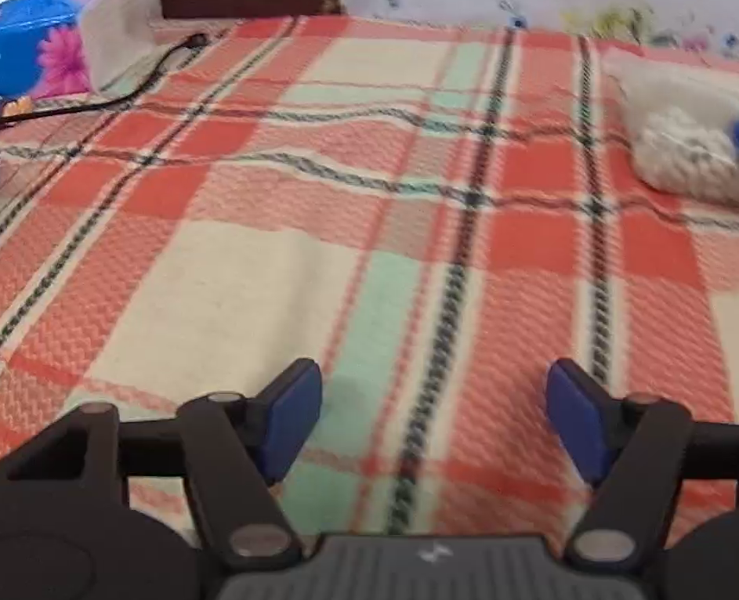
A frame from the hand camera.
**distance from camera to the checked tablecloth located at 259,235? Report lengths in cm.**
The camera is 20.6 centimeters from the checked tablecloth located at 259,235.

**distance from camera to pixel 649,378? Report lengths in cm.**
The camera is 15.0 centimeters from pixel 649,378.

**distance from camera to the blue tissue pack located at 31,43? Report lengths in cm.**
The camera is 28.3 centimeters from the blue tissue pack located at 31,43.

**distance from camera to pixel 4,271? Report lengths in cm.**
The camera is 20.1 centimeters from pixel 4,271.

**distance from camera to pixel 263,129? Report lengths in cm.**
The camera is 26.1 centimeters from pixel 263,129.

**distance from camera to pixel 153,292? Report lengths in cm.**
The camera is 18.9 centimeters from pixel 153,292.

